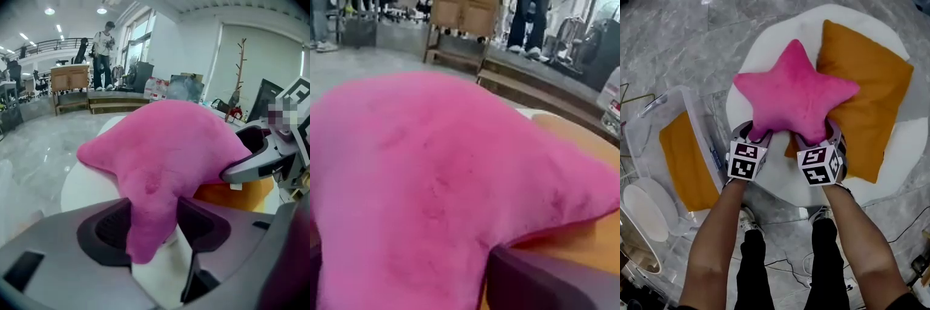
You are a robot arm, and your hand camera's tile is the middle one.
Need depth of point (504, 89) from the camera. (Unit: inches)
Estimated at 60.0 inches.
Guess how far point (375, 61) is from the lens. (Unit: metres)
1.463 metres, roughly.
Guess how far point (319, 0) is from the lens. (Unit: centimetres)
Roughly 125.0 centimetres from the viewpoint.
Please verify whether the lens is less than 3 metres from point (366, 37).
Yes
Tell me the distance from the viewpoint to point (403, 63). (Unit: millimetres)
Looks like 1617 millimetres.
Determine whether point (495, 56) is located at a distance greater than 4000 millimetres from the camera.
No
